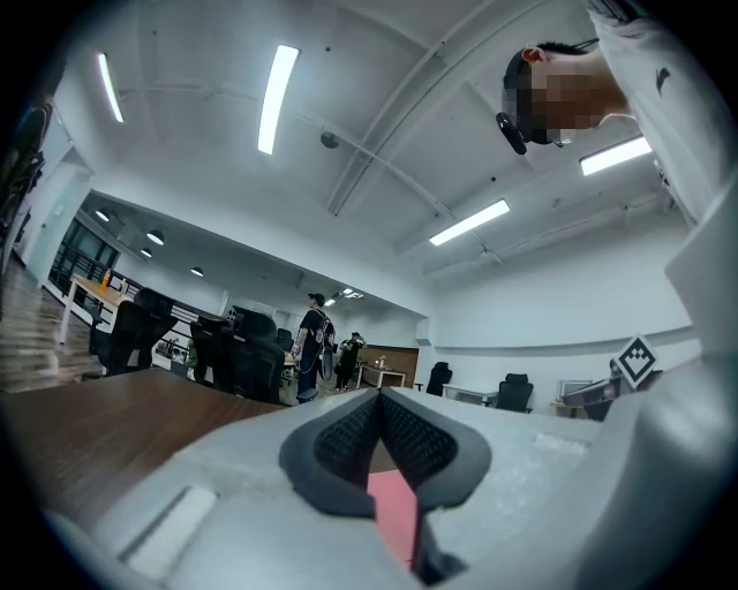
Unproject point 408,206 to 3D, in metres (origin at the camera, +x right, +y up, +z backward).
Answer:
(0.601, 1.466, -2.586)

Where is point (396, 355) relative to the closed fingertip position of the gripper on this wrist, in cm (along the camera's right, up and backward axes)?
(66.1, -153.6, -446.1)

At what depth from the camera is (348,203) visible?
104.98 inches

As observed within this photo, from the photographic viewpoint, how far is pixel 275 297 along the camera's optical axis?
4230 mm

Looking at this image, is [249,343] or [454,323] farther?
[454,323]

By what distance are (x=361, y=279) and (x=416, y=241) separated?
1.223 m

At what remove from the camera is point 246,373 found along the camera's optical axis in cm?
82.8

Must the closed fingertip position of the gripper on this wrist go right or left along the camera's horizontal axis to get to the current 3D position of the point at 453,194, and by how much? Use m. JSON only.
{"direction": "right", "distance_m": 1.177}

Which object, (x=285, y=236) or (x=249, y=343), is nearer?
(x=249, y=343)

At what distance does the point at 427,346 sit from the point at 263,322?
3.610m

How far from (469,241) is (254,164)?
393.3 centimetres

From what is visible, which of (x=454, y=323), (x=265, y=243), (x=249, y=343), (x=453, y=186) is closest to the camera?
(x=249, y=343)

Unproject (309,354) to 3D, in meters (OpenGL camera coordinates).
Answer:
(-0.791, -0.731, -2.091)

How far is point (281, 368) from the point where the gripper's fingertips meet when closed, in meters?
0.918

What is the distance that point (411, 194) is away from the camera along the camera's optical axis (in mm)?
2347

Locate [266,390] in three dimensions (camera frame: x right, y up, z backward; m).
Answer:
(-0.584, -0.520, -0.818)

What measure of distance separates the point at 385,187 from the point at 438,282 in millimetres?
2476

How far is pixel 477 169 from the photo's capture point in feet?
5.565

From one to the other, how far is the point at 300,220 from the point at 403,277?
7.228 ft

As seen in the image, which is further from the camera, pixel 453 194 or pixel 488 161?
pixel 453 194

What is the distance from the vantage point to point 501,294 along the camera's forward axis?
2587mm

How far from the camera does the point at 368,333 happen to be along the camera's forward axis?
5225 mm

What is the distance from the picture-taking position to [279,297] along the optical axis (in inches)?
168.27

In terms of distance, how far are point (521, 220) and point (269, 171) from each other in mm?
4033

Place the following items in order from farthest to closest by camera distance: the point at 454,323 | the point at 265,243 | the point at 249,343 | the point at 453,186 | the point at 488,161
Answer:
1. the point at 454,323
2. the point at 265,243
3. the point at 453,186
4. the point at 488,161
5. the point at 249,343

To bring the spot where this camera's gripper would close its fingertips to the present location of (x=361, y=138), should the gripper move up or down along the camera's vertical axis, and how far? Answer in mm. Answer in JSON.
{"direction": "up", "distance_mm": 2003}

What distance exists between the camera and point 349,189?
2395 mm
